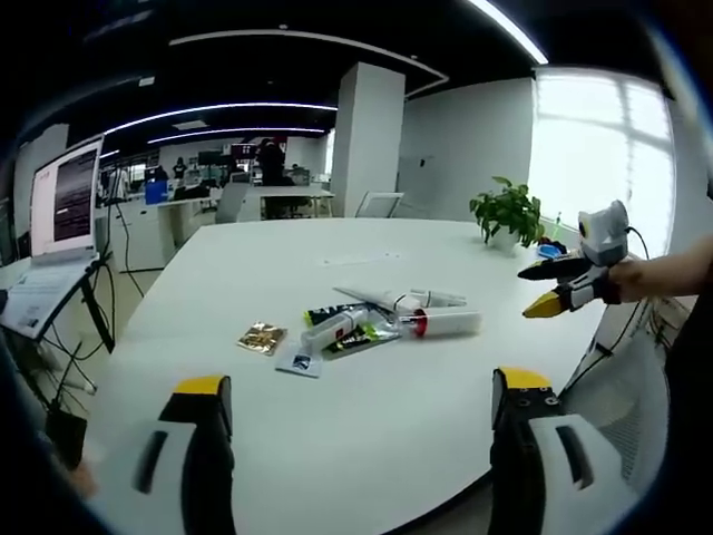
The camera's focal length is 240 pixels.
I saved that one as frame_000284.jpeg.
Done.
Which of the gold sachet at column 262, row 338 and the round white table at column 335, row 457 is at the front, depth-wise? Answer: The round white table.
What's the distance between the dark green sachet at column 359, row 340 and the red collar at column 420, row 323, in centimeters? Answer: 10.4 centimeters.
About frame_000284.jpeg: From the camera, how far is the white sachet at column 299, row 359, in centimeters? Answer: 30.8 centimeters.
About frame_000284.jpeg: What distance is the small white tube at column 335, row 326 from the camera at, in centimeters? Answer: 34.2 centimeters.
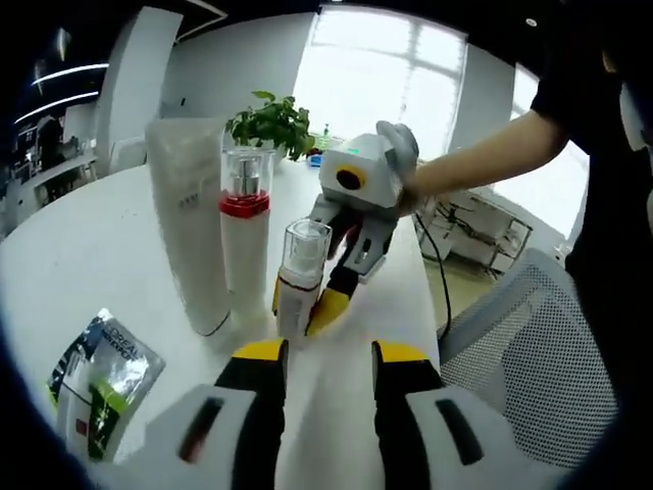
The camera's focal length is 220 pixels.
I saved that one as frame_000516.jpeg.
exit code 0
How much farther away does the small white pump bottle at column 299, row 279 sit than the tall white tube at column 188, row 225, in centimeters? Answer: 4.5 centimeters.
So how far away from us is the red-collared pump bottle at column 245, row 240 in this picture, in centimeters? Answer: 15.6 centimeters.
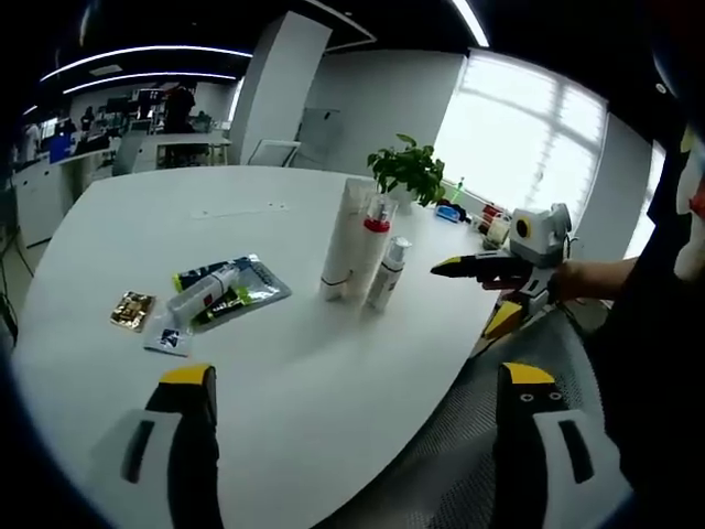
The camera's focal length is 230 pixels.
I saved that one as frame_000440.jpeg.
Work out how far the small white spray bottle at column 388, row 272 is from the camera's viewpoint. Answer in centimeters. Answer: 33.1 centimeters.
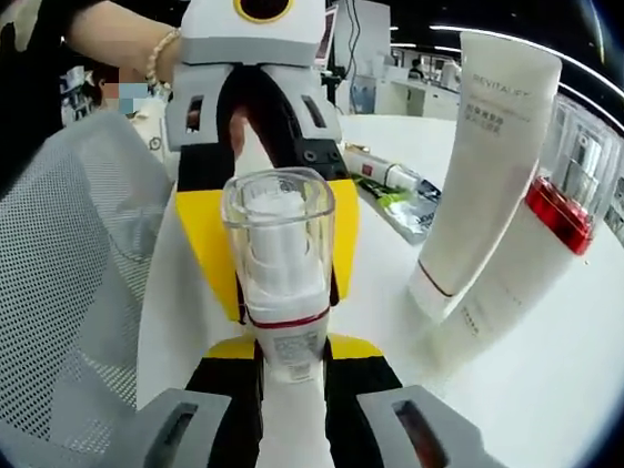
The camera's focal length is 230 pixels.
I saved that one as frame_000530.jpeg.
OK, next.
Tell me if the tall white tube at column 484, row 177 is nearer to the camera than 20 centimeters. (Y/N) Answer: Y.
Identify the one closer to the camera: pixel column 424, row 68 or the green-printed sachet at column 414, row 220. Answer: The green-printed sachet at column 414, row 220.
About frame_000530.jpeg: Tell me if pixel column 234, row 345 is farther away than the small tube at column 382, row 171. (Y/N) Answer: N.
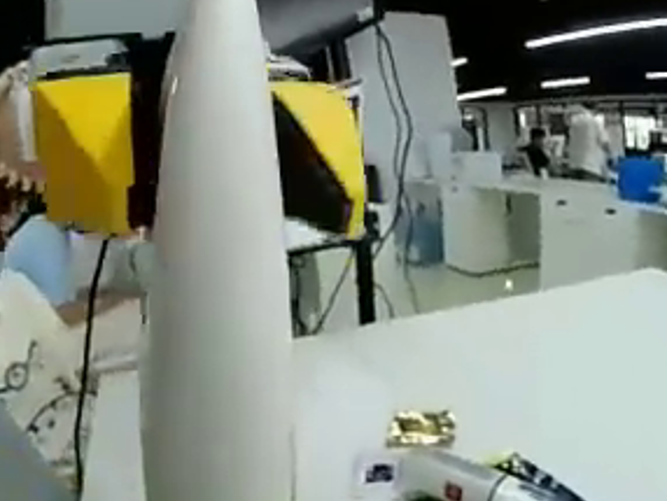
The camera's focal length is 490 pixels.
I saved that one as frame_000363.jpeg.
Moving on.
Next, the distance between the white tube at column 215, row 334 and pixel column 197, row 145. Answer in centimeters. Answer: 2.9 centimeters.
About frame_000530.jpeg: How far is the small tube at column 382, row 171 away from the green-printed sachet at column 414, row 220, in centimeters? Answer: 8.2 centimeters.
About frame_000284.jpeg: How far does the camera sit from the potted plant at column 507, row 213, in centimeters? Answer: 86.0 centimeters.
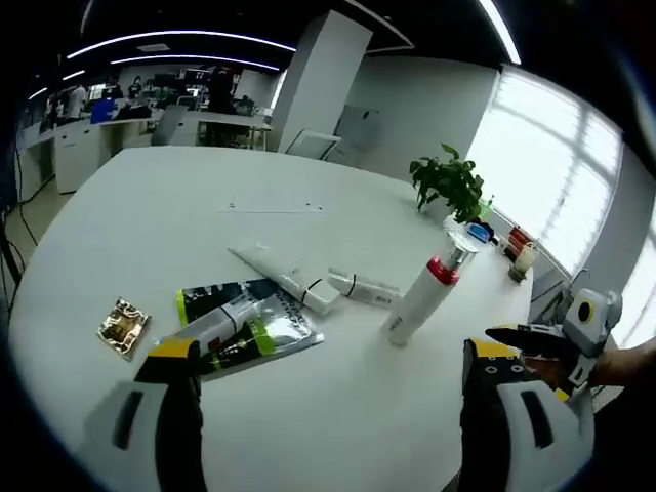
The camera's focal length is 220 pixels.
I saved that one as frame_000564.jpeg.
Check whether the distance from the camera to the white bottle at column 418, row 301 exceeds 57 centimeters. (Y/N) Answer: N.
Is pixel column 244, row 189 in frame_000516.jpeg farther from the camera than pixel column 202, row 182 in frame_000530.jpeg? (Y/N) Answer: Y.
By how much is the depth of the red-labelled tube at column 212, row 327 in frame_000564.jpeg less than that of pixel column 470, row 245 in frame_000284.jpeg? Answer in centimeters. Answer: 81.2 centimeters.
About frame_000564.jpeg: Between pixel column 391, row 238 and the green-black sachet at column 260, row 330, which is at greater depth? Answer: Pixel column 391, row 238.
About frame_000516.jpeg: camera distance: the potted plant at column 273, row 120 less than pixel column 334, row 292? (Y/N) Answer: N.
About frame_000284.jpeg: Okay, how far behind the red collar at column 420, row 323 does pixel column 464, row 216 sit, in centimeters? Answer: 248.1 centimeters.
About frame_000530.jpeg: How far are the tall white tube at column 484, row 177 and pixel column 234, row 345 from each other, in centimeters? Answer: 14.5 centimeters.
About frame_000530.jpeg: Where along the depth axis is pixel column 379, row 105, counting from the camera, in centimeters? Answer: 324.1 centimeters.
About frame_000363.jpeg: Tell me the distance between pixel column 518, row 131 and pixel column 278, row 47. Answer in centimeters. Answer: 522.0 centimeters.
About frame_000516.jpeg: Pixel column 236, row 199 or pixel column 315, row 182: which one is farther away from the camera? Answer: Pixel column 315, row 182.
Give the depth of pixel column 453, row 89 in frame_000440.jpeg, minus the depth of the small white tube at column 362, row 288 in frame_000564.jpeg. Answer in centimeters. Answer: 160.4 centimeters.
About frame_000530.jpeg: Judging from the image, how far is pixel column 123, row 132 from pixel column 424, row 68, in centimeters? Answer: 546.4 centimeters.
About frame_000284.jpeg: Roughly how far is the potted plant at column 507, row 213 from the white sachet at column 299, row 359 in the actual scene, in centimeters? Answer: 97.8 centimeters.
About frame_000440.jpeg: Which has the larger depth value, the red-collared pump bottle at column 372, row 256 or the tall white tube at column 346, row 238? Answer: The red-collared pump bottle.
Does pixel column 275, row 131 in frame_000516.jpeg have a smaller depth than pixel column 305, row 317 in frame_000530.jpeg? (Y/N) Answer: N.
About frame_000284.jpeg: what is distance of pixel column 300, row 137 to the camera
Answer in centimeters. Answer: 540.2 centimeters.
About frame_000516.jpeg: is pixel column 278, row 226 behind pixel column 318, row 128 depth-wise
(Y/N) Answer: N.
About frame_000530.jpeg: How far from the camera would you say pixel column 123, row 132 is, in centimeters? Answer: 24.2 centimeters.
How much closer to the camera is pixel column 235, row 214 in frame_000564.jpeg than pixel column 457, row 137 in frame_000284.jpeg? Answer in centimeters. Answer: 229.8 centimeters.
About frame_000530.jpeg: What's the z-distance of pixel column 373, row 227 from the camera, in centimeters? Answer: 24.2 centimeters.
